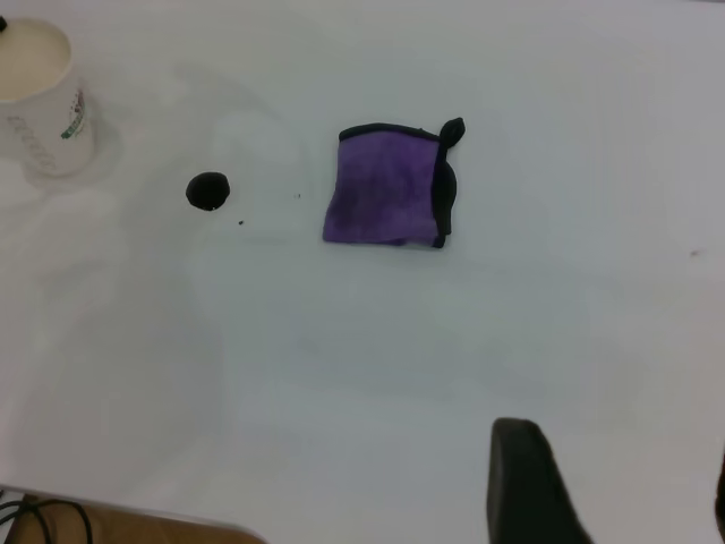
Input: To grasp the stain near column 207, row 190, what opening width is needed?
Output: 3.9 cm.
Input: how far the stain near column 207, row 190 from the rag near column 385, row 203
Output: 16.0 cm.
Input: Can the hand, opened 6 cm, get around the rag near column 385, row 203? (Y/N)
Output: N.
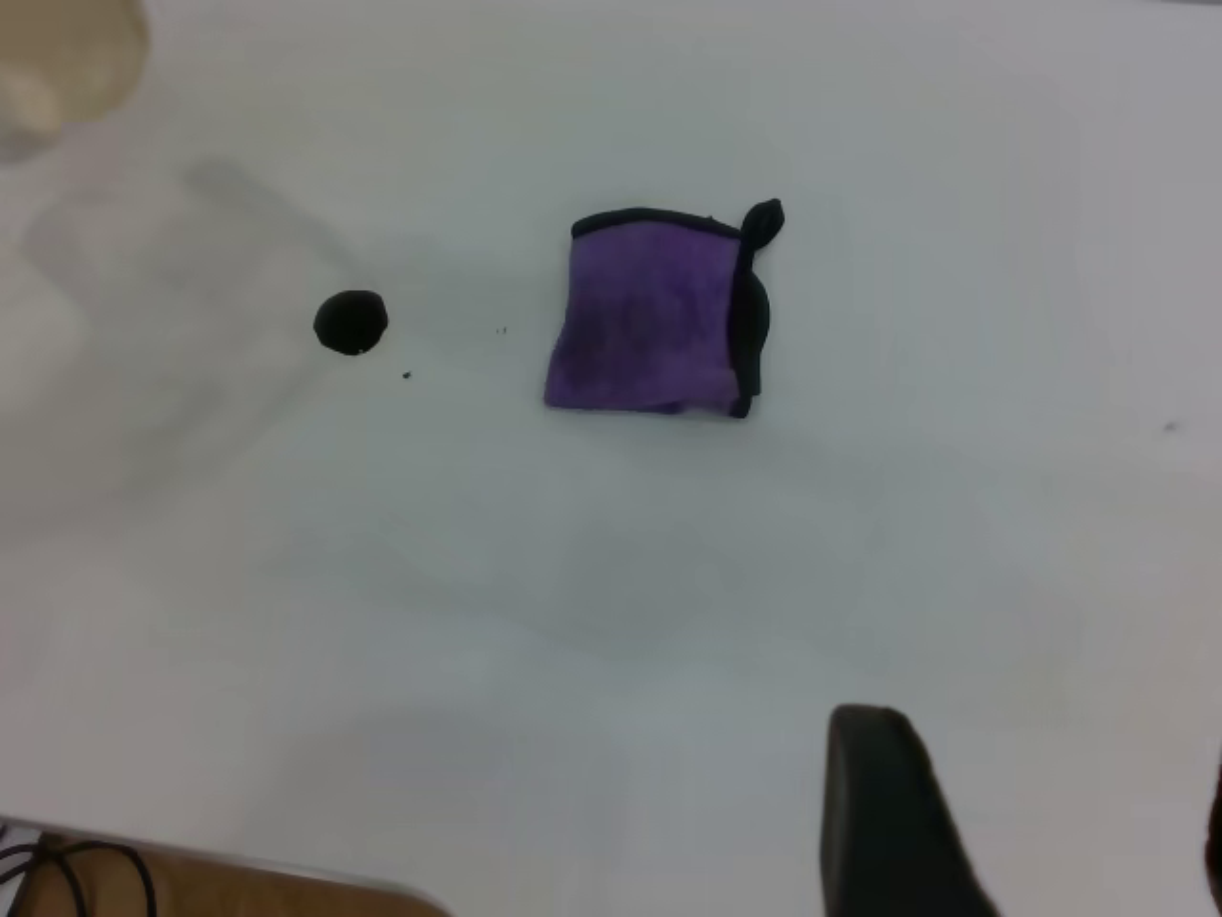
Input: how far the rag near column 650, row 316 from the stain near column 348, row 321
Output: 15.9 cm.
